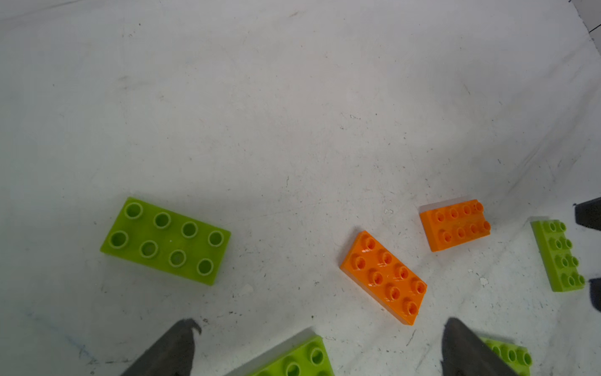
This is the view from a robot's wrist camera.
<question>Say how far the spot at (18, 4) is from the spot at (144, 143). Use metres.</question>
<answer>About 0.121 metres apart.</answer>
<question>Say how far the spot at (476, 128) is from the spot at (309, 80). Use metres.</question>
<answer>About 0.195 metres apart.</answer>
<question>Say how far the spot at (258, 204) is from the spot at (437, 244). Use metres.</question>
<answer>About 0.145 metres apart.</answer>
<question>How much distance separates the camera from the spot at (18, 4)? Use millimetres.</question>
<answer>Maybe 182 millimetres.</answer>
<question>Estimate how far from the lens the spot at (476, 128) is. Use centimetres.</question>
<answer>I'd say 30.4 centimetres.</answer>
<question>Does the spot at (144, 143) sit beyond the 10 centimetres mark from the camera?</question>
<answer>yes</answer>
